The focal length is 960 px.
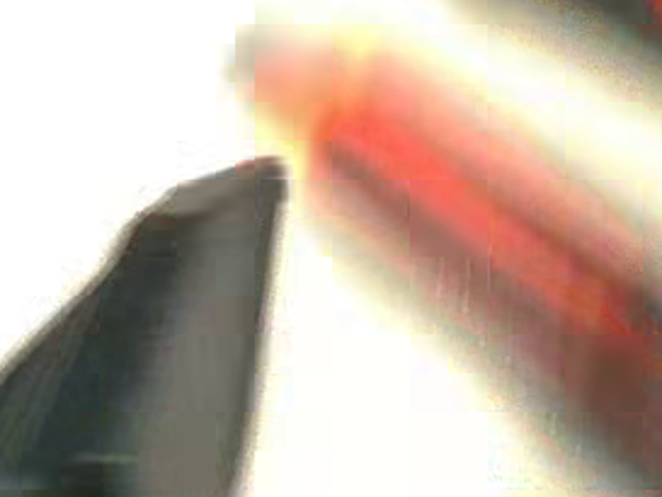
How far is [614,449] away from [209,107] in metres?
0.088

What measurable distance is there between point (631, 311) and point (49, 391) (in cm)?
10.0

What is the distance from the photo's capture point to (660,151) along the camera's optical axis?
17.1 centimetres

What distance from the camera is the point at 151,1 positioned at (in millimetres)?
175

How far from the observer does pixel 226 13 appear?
0.175m

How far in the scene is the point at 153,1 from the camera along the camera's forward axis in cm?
17.5

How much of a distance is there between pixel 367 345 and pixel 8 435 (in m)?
0.095

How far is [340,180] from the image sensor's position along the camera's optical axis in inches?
6.06

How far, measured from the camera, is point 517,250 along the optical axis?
0.149 meters

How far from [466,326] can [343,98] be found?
0.043m

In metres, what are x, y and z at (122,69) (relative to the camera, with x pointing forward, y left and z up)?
(0.172, 0.036, 0.032)

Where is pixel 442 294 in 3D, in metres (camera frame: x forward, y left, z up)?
(0.148, -0.017, -0.007)

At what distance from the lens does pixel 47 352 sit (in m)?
0.072

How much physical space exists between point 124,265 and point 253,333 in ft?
0.076

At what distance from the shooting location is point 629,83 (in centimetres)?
17.4

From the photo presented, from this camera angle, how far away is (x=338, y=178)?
154mm

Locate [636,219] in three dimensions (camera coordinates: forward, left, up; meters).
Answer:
(0.167, -0.054, 0.005)

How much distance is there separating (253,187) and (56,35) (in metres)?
0.091
